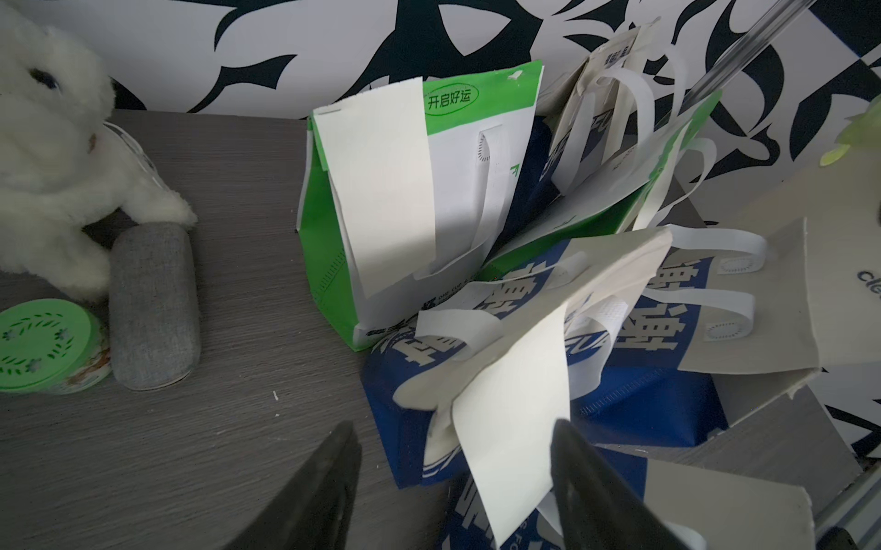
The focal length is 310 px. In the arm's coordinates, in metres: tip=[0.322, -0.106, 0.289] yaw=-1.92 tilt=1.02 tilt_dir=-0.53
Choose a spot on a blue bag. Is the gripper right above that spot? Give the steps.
Blue bag: pixel (644, 394)
Spot straight below the gripper: (375, 451)
Gap right in the picture ≈ 0.251 m
Gap up in the picture ≈ 0.045 m
Picture right, in the arm's axes = (cos(yaw), sin(yaw)) = (cos(-1.92), sin(-1.92)) = (-0.342, -0.940)
Picture up, in the arm's axes = (-sin(yaw), cos(yaw)) = (0.940, -0.342)
Move = gap right * picture right + gap up * picture up = 0.251 * (-0.342, -0.940) + 0.045 * (0.940, -0.342) = (-0.044, -0.251) m
New position = tip + move = (0.322, -0.106) + (-0.044, -0.251) = (0.278, -0.357) m
Length of the move = sqrt((-0.044)^2 + (-0.251)^2) = 0.255 m
Lined up (within 0.02 m)? 0.255 >= 0.02, so no
